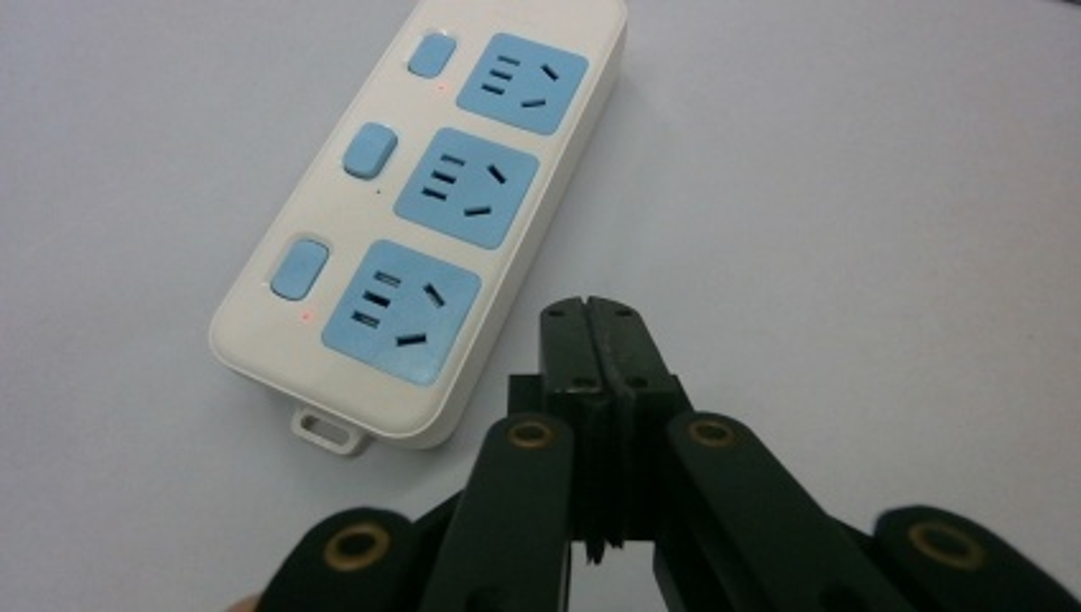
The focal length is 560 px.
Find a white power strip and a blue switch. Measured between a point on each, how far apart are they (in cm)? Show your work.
White power strip: at (358, 320), depth ≈ 15.1 cm
Blue switch: at (302, 263), depth ≈ 15.7 cm
Difference across the image ≈ 2.4 cm
Depth difference = 15.7 - 15.1 = 0.6 cm
Total distance = sqrt(difference across the image^2 + depth difference^2) = sqrt(2.4^2 + 0.6^2) = 2.5 cm
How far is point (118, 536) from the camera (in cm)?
15.8
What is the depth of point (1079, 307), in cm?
18.1
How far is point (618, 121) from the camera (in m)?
0.209
